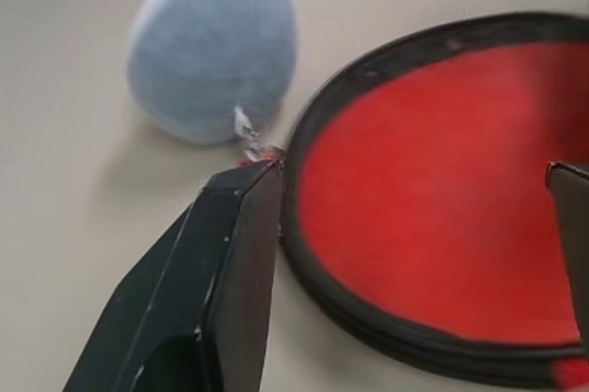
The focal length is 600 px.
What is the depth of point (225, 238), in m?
0.070
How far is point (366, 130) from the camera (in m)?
0.277
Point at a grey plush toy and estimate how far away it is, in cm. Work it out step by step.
Pixel: (212, 39)
Edges: (132, 36), (295, 36)
Size in the image = 295 - 132 = 163 px
Physical size ≈ 7.4 cm
Distance from the camera = focal length × physical size / size in the image = 600 × 7.4 / 163 = 27.2 cm
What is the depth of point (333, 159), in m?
0.268
